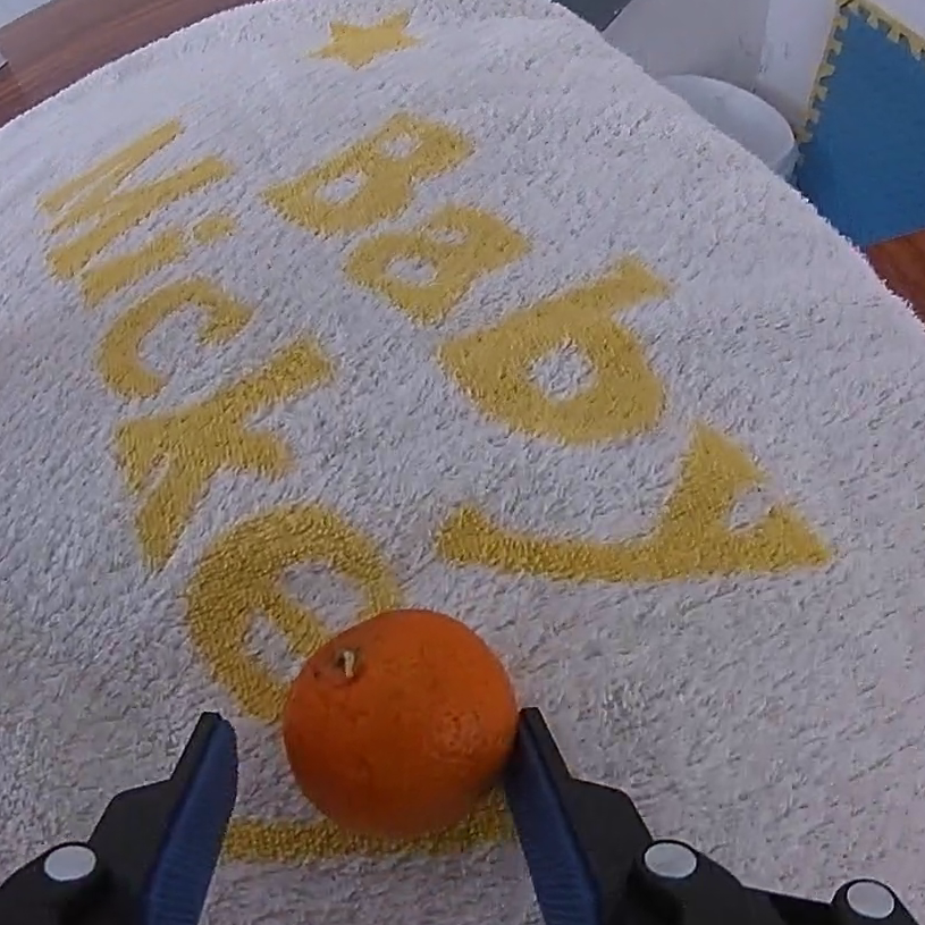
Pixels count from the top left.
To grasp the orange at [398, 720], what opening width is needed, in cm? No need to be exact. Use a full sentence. The width across the orange at [398, 720] works out to 4 cm.
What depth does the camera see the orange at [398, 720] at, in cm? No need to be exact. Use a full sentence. The z-distance from the camera to the orange at [398, 720] is 10 cm.
